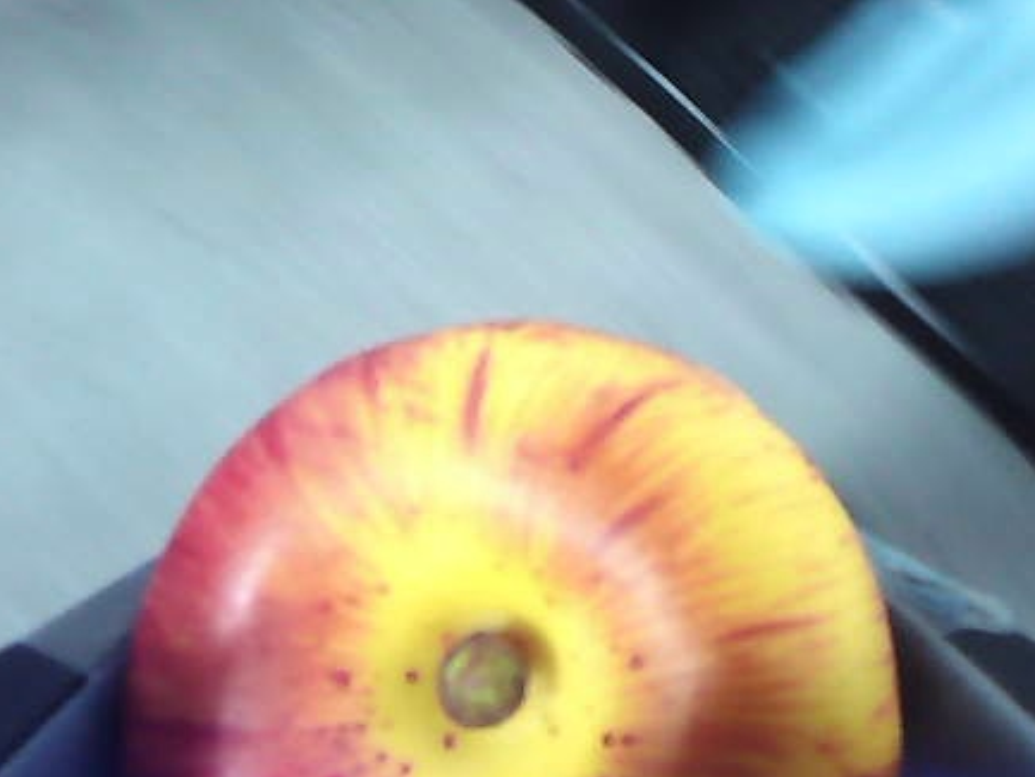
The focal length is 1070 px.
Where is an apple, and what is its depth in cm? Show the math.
Position in the image: (517, 574)
Edge pixels: (139, 619), (885, 619)
Span in the image = 885 - 139 = 746 px
Actual span ≈ 6.3 cm
Distance from the camera = focal length × actual span / span in the image = 1070 × 6.3 / 746 = 9.0 cm
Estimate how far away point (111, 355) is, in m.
0.390
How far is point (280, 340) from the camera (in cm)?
38.9
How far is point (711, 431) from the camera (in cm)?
8.8
